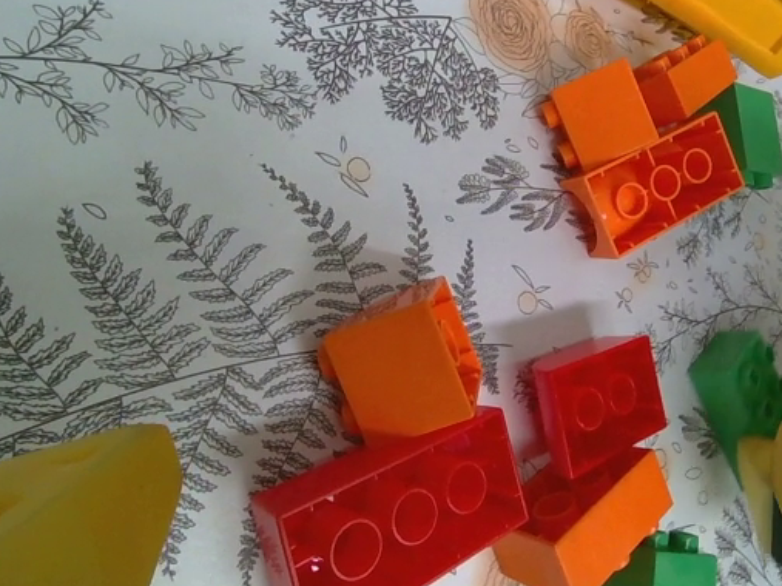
If the orange block at (404, 366) were picked up and set down at the small red brick at (597, 397), it would have traveled across the image to the right.
To place the long red brick at (389, 514) at the small red brick at (597, 397), the robot would have to move it horizontally to the right in the image.
Sliding the orange block at (404, 366) over to the long red brick at (389, 514) would move it in the image in this vertical direction: down.
Toward the long red brick at (389, 514), the small red brick at (597, 397) must move in the image in this vertical direction: down.
